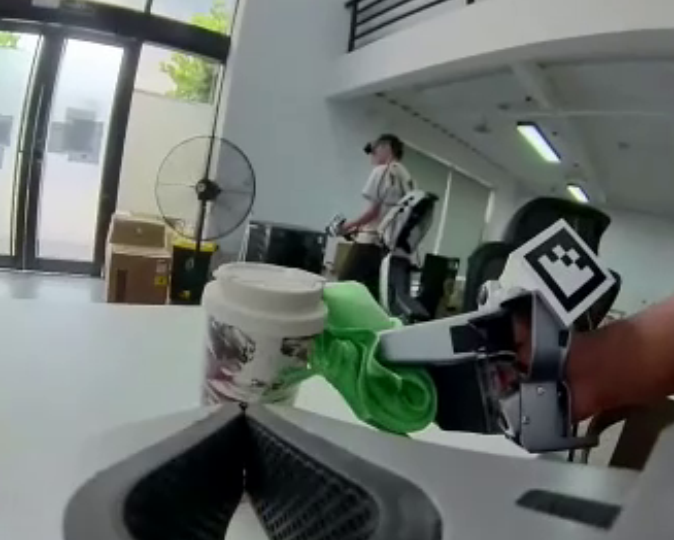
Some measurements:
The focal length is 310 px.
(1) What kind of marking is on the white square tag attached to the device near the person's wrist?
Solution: A black-and-white pixelated square marker
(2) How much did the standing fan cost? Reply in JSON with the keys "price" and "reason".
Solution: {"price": null, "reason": "The photo does not show what the fan cost."}
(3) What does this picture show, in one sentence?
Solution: A hand-worn gripper device holds a green cloth against a white lidded cup on a table, while a person stands in the background of a bright room with a fan and cardboard boxes.
(4) Between the cup located at x=264, y=332 and the cloth located at x=367, y=361, what's the distance, in meters?
Solution: 0.09
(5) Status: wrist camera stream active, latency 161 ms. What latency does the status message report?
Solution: 161 ms
